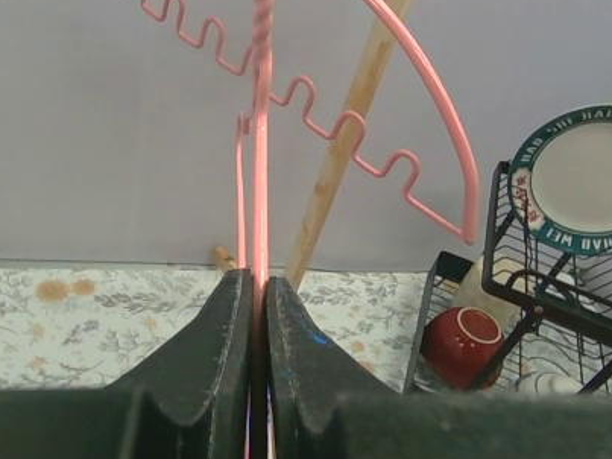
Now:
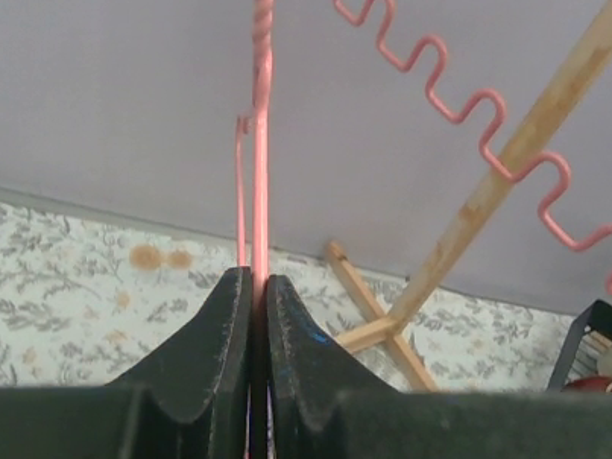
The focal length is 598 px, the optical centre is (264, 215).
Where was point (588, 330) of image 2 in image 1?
[440, 279]
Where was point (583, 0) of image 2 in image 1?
[371, 12]
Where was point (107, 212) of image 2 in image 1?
[5, 258]
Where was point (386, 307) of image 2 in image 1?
hidden
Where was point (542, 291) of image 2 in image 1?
[399, 255]
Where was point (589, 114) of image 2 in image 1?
[398, 100]
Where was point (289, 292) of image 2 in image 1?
on the gripper
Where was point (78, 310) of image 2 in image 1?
out of view
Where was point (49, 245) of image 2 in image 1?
out of view
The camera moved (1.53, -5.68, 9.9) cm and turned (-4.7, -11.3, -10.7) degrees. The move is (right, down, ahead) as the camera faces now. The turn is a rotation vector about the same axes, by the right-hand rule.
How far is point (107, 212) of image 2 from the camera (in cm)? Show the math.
In image 1: (5, 258)
Lens distortion: small
Without the rotation = (5, 258) rotated by (4.7, 11.3, 10.7) degrees = (136, 173)
Parallax in y = 173 - 212 = -39 px
Pixels from centre = 173 - 215 = -42 px
Depth = (focal length × move down - pixels from centre × move ahead) / parallax = (598 × (-5.68) - (-42) × 9.9) / (-39) = (-3396.64 - (-415.8)) / (-39) = -2980.84 / (-39) = 76.4 cm
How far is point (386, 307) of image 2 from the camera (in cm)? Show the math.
In image 1: hidden, so can't triangulate
Depth by eye ≈ 75.7 cm
